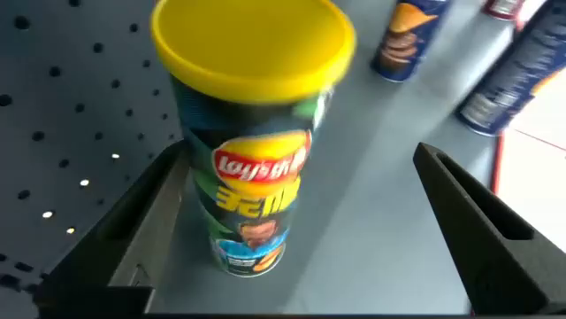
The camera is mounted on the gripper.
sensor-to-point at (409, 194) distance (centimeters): 31.7
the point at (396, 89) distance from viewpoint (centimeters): 42.5
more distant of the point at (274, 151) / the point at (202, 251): point at (202, 251)
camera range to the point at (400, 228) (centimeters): 29.3
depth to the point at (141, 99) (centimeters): 20.6
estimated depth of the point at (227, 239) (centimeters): 17.5
